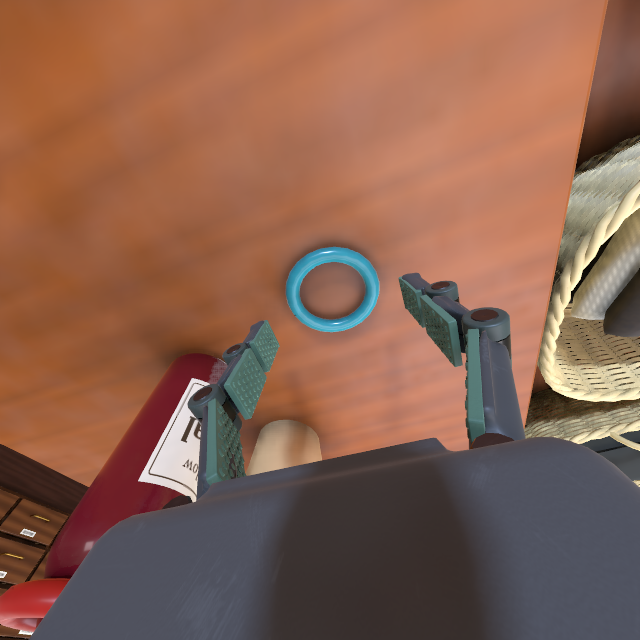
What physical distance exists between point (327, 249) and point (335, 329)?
0.073 metres

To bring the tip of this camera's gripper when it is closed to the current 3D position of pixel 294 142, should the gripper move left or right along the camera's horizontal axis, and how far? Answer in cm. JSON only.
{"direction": "left", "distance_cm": 2.7}

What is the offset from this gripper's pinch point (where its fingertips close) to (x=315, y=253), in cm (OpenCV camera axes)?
(-1.4, -5.2, 1.9)

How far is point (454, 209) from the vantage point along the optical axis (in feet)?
0.598

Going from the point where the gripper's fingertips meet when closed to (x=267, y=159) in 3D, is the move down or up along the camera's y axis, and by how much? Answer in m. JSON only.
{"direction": "up", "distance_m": 0.106}

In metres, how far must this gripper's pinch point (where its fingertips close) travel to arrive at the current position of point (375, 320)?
0.079

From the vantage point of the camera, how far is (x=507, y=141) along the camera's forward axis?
160 mm

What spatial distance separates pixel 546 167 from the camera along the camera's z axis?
0.554 feet

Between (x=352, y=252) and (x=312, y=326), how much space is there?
0.074 m

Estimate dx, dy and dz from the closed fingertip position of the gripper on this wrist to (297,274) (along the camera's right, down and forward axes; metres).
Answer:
(-0.028, -0.037, 0.026)

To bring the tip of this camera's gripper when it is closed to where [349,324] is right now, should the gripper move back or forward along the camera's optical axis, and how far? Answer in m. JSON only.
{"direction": "forward", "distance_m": 0.054}

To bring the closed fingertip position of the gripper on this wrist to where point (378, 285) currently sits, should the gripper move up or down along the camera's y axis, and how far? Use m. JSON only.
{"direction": "up", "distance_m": 0.030}

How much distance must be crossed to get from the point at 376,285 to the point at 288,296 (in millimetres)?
73

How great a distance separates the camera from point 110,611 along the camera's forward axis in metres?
0.037

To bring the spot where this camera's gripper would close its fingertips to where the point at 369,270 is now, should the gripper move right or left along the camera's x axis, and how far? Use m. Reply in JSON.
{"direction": "right", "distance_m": 0.028}

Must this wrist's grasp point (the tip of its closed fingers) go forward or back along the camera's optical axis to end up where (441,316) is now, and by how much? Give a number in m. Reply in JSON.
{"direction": "back", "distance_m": 0.061}

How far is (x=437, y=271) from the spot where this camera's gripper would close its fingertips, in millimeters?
106

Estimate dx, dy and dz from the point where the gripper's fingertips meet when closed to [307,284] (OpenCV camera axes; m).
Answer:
(-0.021, -0.032, 0.044)

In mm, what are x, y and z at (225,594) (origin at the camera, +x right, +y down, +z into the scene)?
(-13, 37, 34)

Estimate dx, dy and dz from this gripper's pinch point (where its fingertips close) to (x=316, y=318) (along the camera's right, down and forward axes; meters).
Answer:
(-0.014, -0.003, 0.055)
